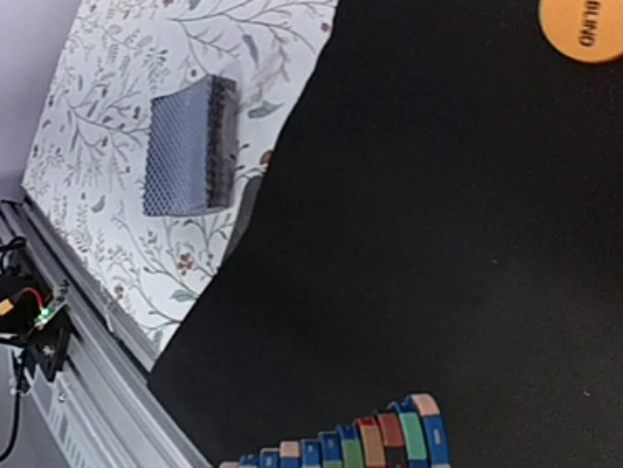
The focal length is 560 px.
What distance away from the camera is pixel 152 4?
1.544ft

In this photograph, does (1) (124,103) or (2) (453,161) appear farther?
(1) (124,103)

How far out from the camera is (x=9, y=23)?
23.99 inches

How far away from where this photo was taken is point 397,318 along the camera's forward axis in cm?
25.3

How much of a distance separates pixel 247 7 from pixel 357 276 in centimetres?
21.4

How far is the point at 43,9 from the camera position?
629mm

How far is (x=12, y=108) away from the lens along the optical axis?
65.8 centimetres

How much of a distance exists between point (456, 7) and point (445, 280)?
5.14 inches

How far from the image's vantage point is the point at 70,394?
47.0 cm

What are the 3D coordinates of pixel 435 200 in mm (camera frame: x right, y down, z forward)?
(55, -15, 249)

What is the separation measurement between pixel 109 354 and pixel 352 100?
0.288 metres

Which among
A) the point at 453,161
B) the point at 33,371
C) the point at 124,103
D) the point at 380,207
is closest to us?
the point at 453,161

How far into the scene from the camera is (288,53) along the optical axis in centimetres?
33.3

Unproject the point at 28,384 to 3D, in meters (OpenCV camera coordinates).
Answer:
(-0.306, 0.165, 0.547)

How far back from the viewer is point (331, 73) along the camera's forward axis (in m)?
0.301

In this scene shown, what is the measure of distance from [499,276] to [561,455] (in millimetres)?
77

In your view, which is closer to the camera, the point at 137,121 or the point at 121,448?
the point at 121,448

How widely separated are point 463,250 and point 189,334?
0.581 feet

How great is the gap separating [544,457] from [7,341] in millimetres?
533

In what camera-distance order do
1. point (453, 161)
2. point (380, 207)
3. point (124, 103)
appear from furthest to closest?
point (124, 103), point (380, 207), point (453, 161)

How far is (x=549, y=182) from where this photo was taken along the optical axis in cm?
21.3

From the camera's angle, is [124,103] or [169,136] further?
[124,103]

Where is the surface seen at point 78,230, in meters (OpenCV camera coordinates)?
(-0.220, -0.003, 0.502)
